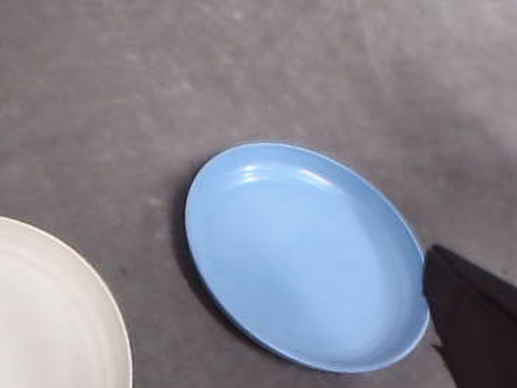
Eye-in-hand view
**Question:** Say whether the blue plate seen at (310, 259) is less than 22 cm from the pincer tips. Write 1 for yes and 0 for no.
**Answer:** 0

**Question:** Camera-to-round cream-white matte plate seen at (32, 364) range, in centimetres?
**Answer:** 38.2 cm

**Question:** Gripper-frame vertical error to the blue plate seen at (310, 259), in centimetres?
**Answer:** down 21.2 cm

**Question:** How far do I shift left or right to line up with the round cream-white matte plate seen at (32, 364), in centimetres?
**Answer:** left 9.6 cm

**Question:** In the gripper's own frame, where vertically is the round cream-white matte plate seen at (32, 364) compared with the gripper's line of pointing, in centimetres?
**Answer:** down 20.3 cm

